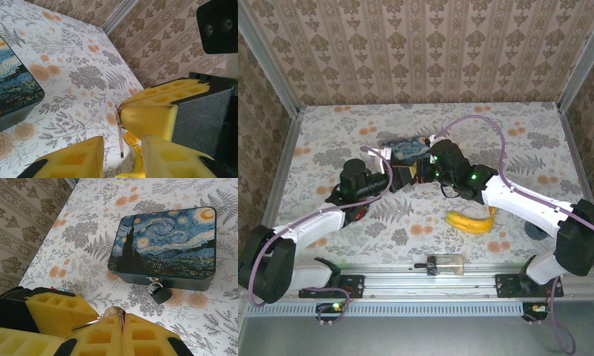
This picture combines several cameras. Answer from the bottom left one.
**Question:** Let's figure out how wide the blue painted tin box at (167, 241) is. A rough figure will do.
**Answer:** Roughly 0.18 m.

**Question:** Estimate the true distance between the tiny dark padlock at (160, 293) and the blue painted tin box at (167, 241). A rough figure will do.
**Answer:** Roughly 0.09 m.

